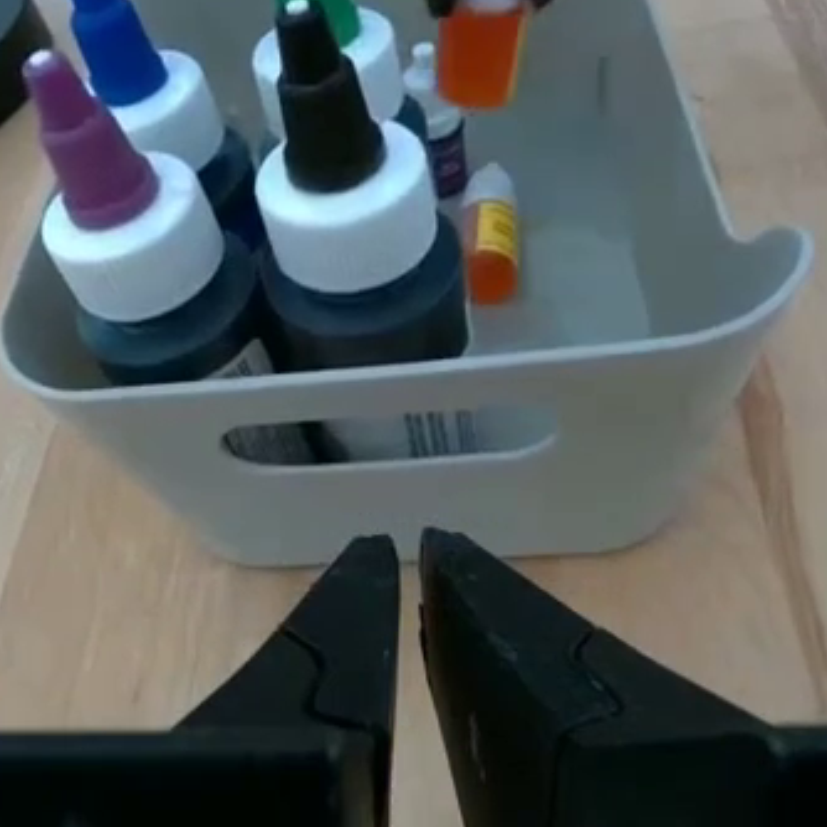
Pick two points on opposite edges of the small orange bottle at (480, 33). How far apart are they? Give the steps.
Actual size ≈ 1.7 cm
Edges: (439, 33), (523, 33)
Apparent size = 523 - 439 = 84 px
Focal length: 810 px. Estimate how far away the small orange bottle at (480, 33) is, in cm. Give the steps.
Distance = focal length * actual size / apparent size = 810 * 1.7 / 84 = 16.4 cm
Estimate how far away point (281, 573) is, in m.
0.196
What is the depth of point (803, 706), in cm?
15.4
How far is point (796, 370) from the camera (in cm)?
19.9
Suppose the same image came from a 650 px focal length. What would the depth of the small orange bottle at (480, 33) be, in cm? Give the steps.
Distance = focal length * actual size / apparent size = 650 * 1.7 / 84 = 13.2 cm
